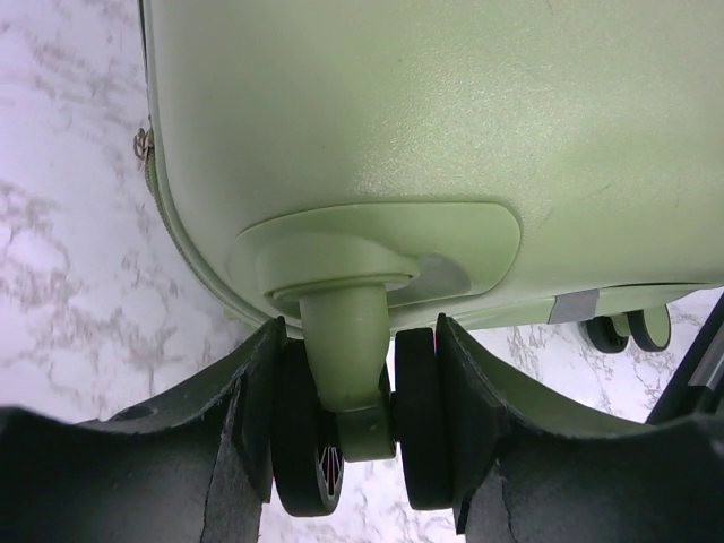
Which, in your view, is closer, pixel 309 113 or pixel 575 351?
pixel 309 113

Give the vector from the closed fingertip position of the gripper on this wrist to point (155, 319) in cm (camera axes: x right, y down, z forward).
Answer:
(-13.5, 1.1, 13.3)

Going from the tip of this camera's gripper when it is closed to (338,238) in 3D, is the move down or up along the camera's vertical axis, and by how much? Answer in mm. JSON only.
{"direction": "up", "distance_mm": 27}

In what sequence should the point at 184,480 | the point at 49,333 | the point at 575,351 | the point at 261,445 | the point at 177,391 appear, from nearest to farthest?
the point at 184,480
the point at 177,391
the point at 261,445
the point at 49,333
the point at 575,351

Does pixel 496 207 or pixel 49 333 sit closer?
pixel 496 207

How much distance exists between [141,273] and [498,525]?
0.268 meters

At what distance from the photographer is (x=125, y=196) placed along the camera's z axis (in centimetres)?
28.9

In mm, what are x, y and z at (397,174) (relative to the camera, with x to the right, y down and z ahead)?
(7, -23, 104)

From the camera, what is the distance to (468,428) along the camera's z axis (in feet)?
0.346

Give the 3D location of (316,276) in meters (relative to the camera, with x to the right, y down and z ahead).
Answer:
(-0.013, 0.001, 0.109)

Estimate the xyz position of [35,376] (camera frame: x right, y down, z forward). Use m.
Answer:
(-0.194, 0.060, 0.255)

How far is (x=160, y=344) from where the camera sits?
0.281 metres

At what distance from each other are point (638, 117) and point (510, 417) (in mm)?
89

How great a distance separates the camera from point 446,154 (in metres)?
0.106

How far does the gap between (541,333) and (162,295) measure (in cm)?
30.5

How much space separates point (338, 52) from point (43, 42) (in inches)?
11.82

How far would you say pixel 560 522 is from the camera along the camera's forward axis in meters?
0.062

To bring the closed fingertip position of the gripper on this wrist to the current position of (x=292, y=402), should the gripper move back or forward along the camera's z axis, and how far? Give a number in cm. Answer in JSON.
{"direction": "back", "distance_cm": 3.4}

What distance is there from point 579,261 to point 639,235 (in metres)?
0.021

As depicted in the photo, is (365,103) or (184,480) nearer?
(184,480)

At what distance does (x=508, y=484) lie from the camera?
0.077m

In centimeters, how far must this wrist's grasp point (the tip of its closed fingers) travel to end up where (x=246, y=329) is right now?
17.4

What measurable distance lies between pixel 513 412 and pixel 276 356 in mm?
71

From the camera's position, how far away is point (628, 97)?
0.111 m

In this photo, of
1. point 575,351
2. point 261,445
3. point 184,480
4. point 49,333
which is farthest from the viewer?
point 575,351

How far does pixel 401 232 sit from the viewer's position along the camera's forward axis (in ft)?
0.358

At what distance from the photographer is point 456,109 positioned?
103 millimetres
